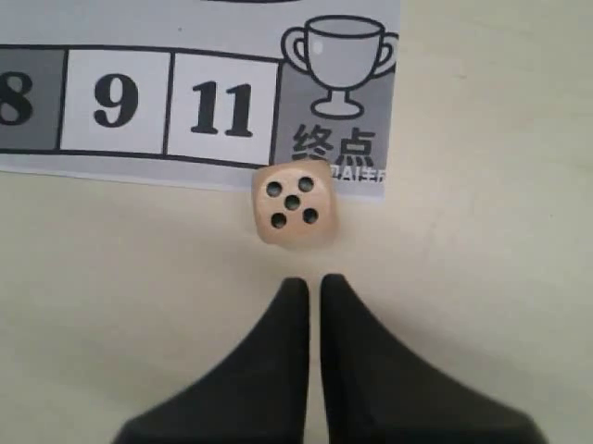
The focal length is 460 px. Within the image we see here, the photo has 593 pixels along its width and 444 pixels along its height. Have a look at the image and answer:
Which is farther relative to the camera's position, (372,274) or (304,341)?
(372,274)

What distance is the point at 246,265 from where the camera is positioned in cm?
19.3

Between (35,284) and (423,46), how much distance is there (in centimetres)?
19.2

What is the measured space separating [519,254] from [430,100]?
73 mm

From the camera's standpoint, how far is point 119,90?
0.197m

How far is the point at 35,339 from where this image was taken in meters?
0.197

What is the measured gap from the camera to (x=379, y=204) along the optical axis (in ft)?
0.623

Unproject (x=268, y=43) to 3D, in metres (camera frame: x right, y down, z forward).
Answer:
(-0.012, -0.068, 0.194)

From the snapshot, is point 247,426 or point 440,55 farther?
point 440,55

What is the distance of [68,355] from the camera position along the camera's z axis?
196 millimetres

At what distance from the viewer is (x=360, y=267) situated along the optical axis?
0.623 ft

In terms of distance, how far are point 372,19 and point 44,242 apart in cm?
16.8

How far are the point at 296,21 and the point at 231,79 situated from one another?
0.120ft

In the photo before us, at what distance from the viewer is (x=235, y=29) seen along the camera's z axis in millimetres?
195

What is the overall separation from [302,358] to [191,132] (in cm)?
13.0

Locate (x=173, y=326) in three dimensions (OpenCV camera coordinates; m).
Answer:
(-0.052, 0.052, 0.194)

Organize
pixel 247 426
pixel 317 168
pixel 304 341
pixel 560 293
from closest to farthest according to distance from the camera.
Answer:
pixel 247 426 → pixel 304 341 → pixel 317 168 → pixel 560 293

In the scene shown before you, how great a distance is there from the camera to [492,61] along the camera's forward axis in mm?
188

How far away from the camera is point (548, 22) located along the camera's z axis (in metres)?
0.188

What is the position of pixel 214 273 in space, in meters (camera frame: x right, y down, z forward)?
(-0.034, 0.030, 0.193)

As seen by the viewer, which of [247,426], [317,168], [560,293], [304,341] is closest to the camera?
[247,426]

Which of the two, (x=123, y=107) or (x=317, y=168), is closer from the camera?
(x=317, y=168)

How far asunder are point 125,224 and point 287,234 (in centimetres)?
7.7
